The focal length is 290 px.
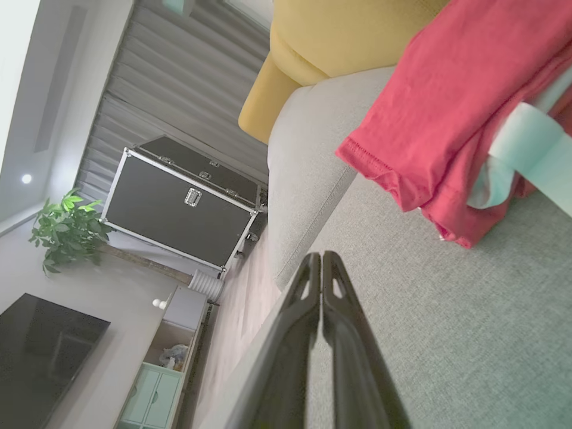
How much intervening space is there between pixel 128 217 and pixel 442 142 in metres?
2.95

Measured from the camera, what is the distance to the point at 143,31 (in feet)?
10.66

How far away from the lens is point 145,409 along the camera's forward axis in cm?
194.4

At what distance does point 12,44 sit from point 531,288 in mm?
3529

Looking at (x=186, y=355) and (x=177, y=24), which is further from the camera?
(x=177, y=24)

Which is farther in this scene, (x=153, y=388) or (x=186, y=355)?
(x=186, y=355)

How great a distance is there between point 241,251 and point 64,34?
102.95 inches

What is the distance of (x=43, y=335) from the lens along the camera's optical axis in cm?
235.9

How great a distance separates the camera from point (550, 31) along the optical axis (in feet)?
0.40

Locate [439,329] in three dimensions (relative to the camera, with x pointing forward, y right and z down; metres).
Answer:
(0.153, 0.087, 0.065)

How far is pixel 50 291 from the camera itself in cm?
278.8

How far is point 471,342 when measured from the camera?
0.440 feet

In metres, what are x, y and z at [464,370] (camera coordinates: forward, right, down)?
(0.130, 0.088, 0.078)

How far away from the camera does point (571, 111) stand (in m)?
0.12

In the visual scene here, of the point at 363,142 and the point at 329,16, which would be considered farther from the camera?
the point at 329,16

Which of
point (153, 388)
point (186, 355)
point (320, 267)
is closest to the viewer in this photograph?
point (320, 267)

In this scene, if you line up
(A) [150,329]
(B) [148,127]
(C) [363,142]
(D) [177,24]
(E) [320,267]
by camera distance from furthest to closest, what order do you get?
(B) [148,127]
(D) [177,24]
(A) [150,329]
(C) [363,142]
(E) [320,267]

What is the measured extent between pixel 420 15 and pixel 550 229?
0.47m

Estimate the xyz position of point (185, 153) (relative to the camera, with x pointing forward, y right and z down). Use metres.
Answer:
(3.182, -1.016, -0.618)

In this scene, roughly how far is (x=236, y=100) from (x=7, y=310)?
2.83 m

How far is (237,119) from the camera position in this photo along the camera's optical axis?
354.7cm

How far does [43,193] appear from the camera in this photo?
3.76 meters

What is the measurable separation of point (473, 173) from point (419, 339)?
0.325 feet
